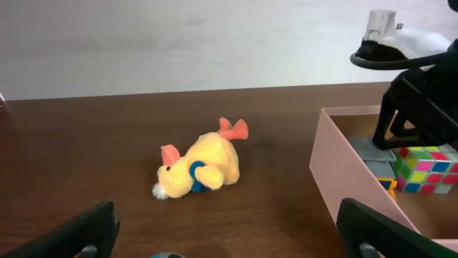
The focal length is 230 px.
[request] To shrink the gap between the colour cube @ x=425, y=165 and the yellow plush duck @ x=196, y=172, which way in the picture should the colour cube @ x=425, y=165 be slid, left or right?
[reply] left
[request] If a divider were set up midway between the colour cube @ x=425, y=165 and the yellow plush duck @ x=196, y=172, which compartment would the yellow plush duck @ x=196, y=172 end up in, from the camera's view: left or right?
[reply] left
